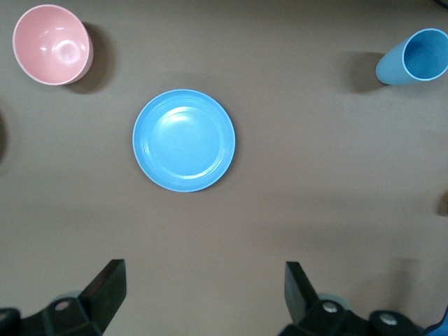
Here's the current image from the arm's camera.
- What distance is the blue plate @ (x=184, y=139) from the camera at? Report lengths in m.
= 0.54
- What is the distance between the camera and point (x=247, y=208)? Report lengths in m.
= 0.56
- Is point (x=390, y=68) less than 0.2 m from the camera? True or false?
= False.
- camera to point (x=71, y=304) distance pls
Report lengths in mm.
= 108
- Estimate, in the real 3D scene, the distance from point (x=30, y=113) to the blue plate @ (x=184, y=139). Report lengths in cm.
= 32
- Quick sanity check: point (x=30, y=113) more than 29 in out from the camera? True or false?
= False.
